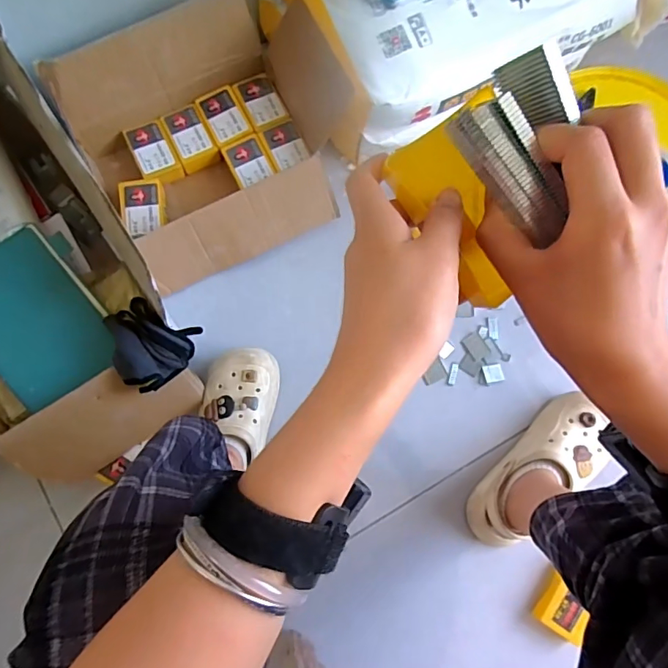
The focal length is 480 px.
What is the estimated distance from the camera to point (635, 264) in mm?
198

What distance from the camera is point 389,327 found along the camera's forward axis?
0.195m

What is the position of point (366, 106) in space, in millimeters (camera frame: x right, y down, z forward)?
(44, -311, 672)

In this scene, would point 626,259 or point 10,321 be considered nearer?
point 626,259

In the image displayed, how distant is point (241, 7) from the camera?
2.298ft

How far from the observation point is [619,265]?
19.8 cm

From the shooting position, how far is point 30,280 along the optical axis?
2.022ft

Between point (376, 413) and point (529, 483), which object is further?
point (529, 483)

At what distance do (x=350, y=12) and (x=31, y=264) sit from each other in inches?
21.22

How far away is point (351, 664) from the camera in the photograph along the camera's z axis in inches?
24.82

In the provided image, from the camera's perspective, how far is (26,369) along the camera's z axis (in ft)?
1.986

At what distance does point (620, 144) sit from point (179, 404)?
0.583 meters

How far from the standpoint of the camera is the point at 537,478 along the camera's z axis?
609 millimetres

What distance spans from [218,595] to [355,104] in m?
0.660

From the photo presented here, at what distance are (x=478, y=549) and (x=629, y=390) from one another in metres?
0.547

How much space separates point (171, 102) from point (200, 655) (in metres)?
0.803

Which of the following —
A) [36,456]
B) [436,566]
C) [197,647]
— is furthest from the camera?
[436,566]

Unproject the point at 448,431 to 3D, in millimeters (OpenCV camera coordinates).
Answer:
(172, 149, 713)

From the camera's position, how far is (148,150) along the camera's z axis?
77.3 cm

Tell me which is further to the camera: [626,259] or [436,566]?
[436,566]

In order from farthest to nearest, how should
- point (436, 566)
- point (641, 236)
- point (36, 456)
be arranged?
point (436, 566), point (36, 456), point (641, 236)

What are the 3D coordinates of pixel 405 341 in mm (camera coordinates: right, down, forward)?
(29, 3, 193)

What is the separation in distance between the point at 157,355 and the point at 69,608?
391 millimetres
